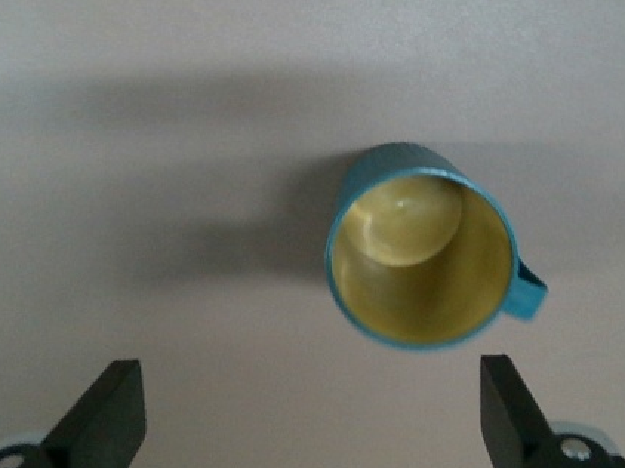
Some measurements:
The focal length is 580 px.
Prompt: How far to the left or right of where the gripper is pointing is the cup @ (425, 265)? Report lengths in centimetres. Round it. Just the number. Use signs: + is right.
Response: +6

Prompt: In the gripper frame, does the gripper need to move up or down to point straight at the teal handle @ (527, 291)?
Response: down

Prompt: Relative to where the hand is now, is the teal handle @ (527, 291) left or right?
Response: right

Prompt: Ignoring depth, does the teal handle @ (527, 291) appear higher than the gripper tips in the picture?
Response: yes

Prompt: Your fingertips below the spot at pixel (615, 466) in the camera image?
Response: no

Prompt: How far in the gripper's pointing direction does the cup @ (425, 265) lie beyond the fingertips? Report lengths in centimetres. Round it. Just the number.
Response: 17

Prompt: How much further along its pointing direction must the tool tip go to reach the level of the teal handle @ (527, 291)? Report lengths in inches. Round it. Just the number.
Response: 5

